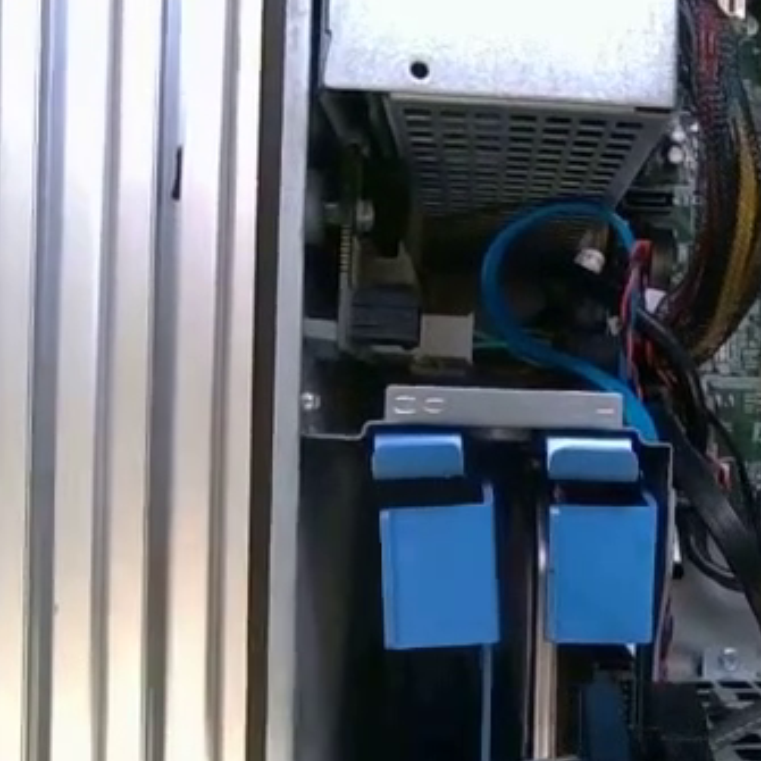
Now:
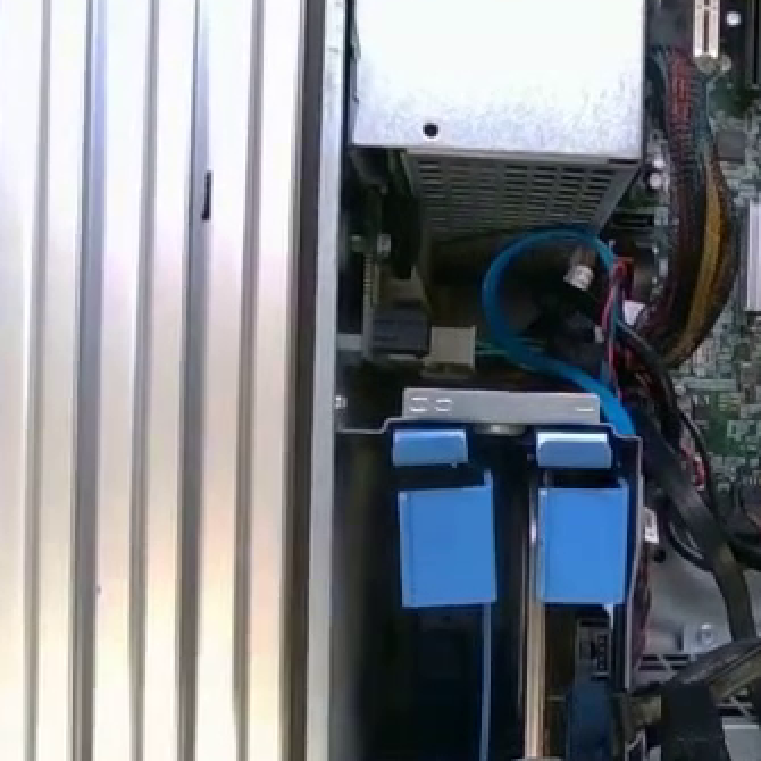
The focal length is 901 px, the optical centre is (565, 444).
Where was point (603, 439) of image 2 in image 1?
[627, 447]
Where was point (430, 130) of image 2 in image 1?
[419, 70]
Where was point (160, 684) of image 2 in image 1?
[123, 715]
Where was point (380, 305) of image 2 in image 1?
[360, 287]
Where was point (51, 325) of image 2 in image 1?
[2, 316]
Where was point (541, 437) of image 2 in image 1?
[552, 444]
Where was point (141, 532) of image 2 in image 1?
[103, 546]
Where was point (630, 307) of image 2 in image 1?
[651, 294]
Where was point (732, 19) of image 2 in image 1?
out of view
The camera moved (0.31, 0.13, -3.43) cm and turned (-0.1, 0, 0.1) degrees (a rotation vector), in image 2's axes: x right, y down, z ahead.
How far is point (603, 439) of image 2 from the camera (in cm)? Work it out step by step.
In image 1: (627, 447)
Lens distortion: small
Corrected for the turn = (627, 447) rotated by (0.1, 0, -0.1) degrees = (627, 445)
Shift in x = 627 - 603 = 24 px
Pixels from centre = 627 - 565 = 62 px
Depth = (focal length * move right - pixels from centre * move ahead) / shift = (901 * 0.31 - 62 * (-3.43)) / 24 = (279.31 - (-212.66)) / 24 = 491.97 / 24 = 20.5 cm
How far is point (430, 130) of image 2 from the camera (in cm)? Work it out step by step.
In image 1: (419, 70)
Lens distortion: small
Corrected for the turn = (419, 70) rotated by (0.1, 0, -0.1) degrees = (418, 68)
Shift in y = 68 - 130 = -62 px
Pixels from centre = 68 - 444 = -376 px
Depth = (focal length * move down - pixels from centre * move ahead) / shift = (901 * 0.13 - (-376) * (-3.43)) / (-62) = (117.13 - 1289.68) / (-62) = -1172.55 / (-62) = 18.9 cm
